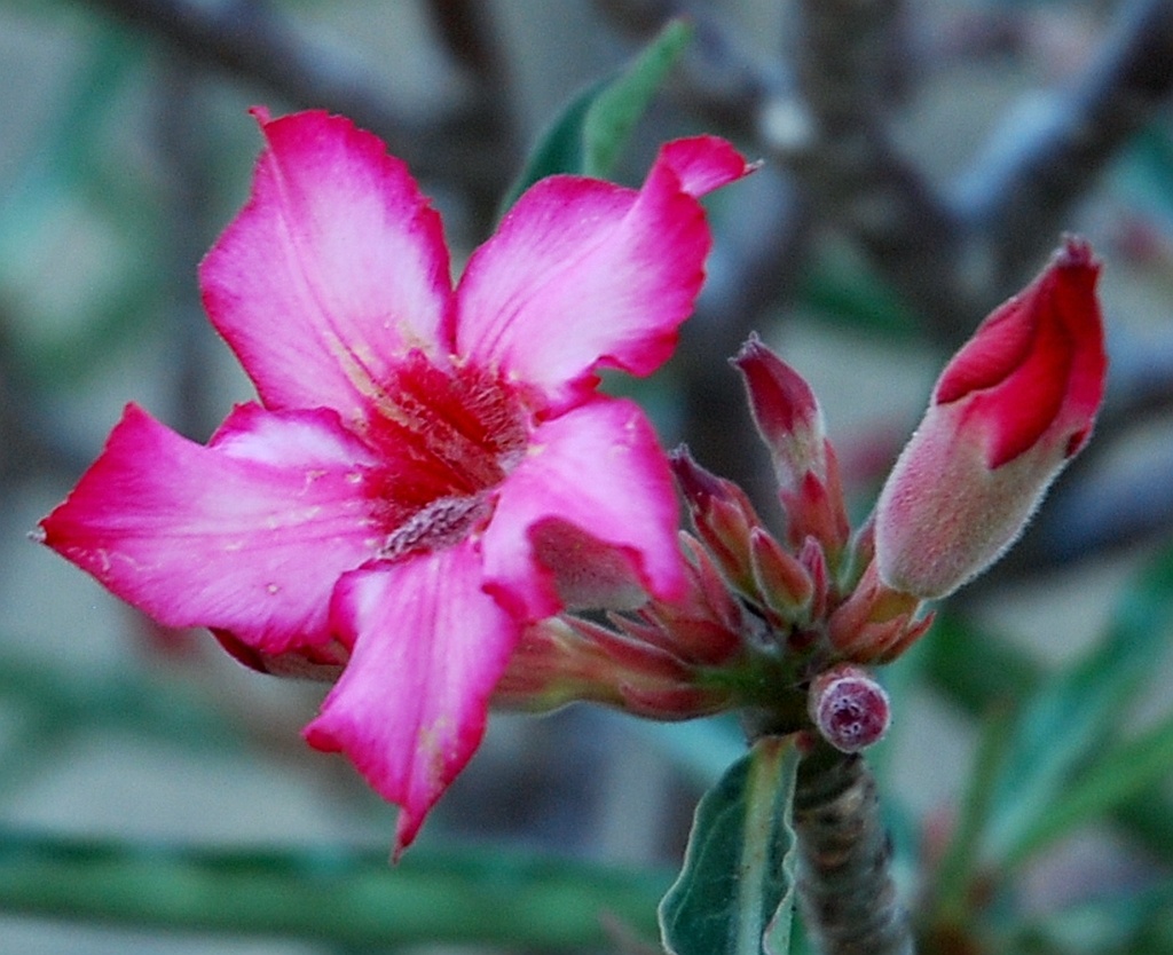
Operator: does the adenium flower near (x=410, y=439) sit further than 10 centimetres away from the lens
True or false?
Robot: True
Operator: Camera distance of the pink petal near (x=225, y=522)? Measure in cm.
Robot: Maybe 21.3 centimetres.
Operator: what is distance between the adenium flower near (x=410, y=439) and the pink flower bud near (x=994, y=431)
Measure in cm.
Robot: It comes to 5.4 centimetres.
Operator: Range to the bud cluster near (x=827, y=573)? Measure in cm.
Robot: Estimated at 22.9 centimetres.
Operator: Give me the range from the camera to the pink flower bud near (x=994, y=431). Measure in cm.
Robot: Depth: 20.7 centimetres.
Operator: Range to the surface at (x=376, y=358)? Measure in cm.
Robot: The surface at (x=376, y=358) sits about 22.6 centimetres away.
